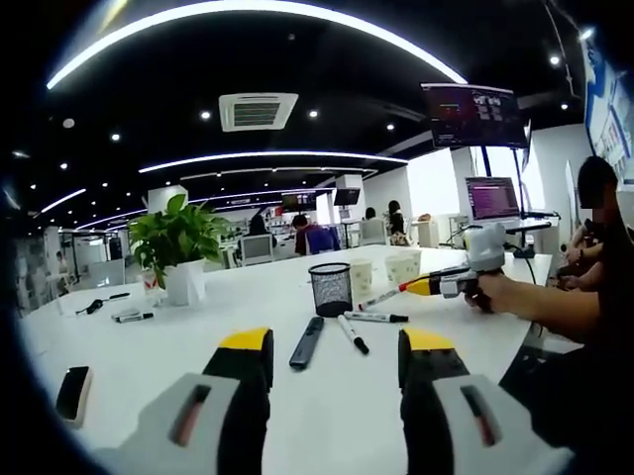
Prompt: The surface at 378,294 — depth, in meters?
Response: 0.507 m.

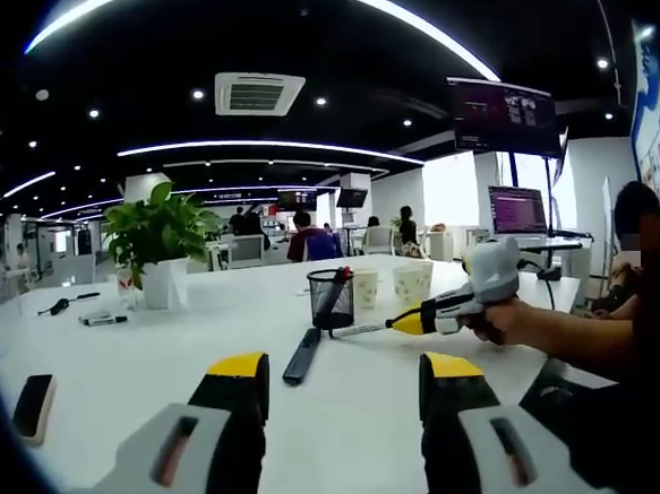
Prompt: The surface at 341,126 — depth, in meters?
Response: 3.991 m.

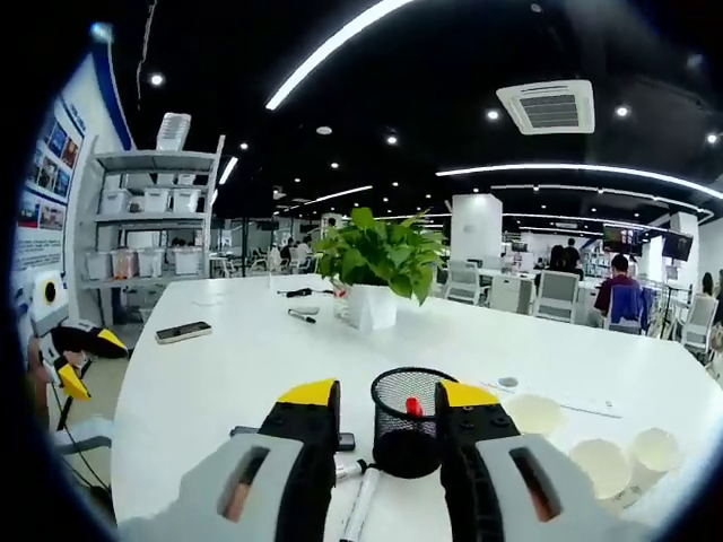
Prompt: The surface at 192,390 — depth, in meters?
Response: 0.257 m.

